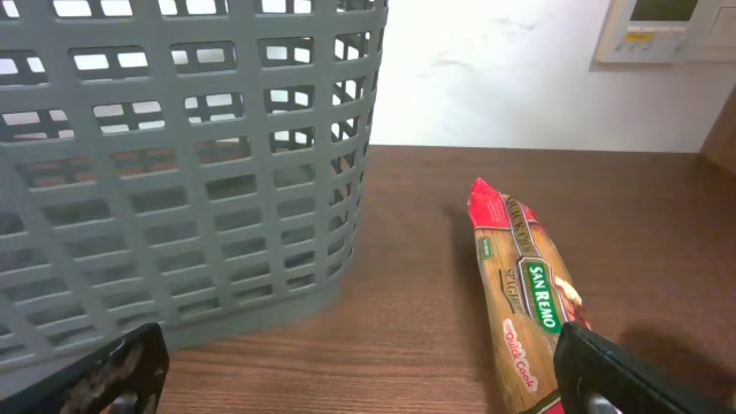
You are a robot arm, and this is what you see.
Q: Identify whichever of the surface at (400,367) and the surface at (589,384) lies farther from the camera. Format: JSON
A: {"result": "surface at (400,367)"}
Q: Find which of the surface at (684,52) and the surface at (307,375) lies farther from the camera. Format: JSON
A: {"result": "surface at (684,52)"}
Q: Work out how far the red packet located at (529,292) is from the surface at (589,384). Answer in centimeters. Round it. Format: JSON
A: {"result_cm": 23}
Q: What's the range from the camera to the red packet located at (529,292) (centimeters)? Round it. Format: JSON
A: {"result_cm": 28}
